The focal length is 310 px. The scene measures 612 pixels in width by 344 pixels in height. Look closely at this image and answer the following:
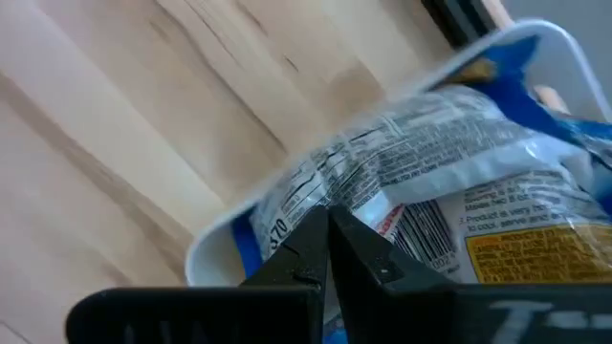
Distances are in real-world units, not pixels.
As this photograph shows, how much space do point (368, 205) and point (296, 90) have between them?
123mm

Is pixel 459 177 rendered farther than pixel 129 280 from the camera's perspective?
No

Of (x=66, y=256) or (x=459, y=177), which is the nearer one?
(x=459, y=177)

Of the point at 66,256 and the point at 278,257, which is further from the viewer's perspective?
the point at 66,256

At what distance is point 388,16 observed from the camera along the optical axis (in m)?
0.199

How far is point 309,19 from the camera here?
0.196 m

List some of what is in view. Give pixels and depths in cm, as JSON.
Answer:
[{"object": "top packet", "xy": [382, 162], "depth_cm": 10.6}]

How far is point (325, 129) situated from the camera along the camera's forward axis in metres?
0.210

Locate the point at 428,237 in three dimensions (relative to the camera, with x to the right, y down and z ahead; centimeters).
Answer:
(4.1, 2.2, 10.3)

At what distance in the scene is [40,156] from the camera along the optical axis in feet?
0.650

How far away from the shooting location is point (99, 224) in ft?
0.687

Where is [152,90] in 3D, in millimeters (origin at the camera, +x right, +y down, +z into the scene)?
(-96, -51, 196)

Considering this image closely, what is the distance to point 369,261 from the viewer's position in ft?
0.219

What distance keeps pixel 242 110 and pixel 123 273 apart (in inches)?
5.60

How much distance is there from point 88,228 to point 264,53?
0.167 meters

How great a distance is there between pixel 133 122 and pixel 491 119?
0.197m

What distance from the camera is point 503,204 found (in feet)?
0.315

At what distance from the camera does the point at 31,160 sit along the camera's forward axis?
0.649ft
